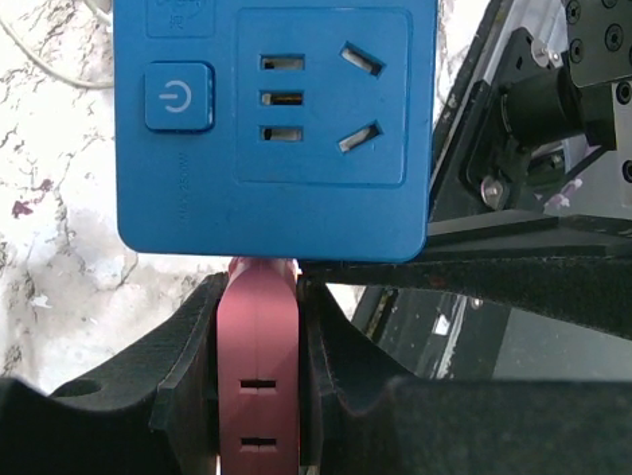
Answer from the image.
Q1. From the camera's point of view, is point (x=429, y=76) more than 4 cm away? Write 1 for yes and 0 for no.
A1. 1

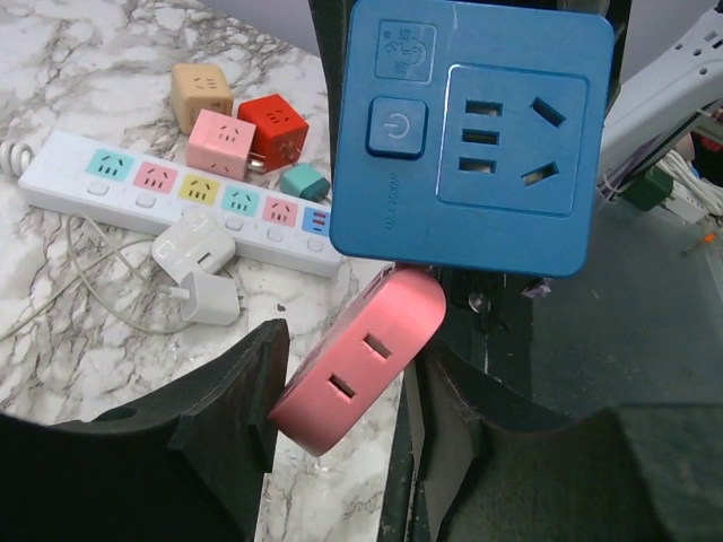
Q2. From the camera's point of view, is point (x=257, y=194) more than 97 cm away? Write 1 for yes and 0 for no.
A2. 0

